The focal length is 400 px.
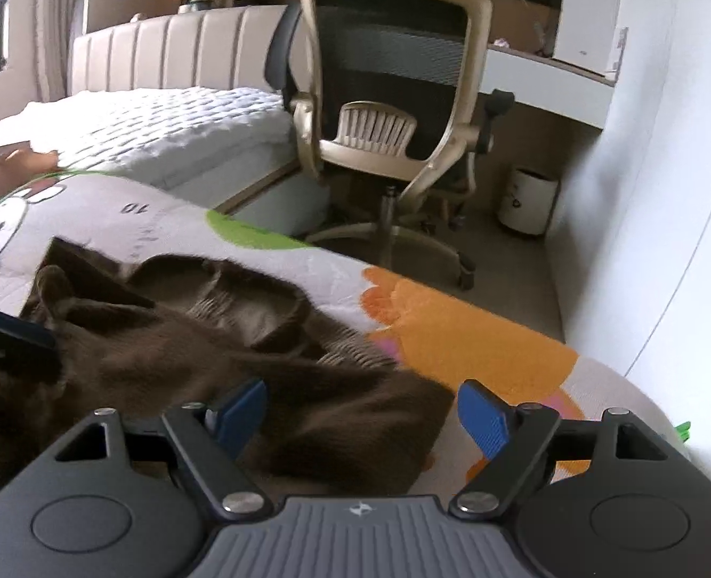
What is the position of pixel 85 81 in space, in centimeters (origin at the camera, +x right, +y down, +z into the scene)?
(-136.7, -105.1, 144.3)

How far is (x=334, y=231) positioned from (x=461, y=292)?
447 mm

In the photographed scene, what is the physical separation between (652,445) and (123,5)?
247.0 centimetres

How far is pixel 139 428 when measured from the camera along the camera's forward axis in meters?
0.08

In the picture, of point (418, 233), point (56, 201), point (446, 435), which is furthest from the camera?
point (418, 233)

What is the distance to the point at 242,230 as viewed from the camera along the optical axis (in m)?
0.32

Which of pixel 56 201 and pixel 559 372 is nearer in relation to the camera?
pixel 559 372

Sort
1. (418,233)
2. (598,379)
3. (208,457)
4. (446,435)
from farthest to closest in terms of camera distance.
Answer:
(418,233) > (598,379) > (446,435) > (208,457)

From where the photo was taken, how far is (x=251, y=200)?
2.974 ft

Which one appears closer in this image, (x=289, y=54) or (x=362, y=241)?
(x=289, y=54)

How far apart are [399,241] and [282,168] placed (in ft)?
1.50

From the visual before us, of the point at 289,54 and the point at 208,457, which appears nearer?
the point at 208,457

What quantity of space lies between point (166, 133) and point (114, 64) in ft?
4.03

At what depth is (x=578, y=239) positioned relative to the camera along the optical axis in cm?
117.6

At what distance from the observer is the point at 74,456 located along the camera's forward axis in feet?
0.21

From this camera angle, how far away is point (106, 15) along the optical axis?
1411 millimetres

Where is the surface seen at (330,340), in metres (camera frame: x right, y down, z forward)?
(-0.014, 0.029, 0.217)

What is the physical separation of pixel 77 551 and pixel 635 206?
3.514 feet

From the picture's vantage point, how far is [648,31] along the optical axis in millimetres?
682

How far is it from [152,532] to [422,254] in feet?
4.32

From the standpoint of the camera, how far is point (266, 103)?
1.00m

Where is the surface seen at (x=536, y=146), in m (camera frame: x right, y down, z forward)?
(0.774, -0.621, 1.505)

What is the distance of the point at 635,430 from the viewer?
0.230 ft
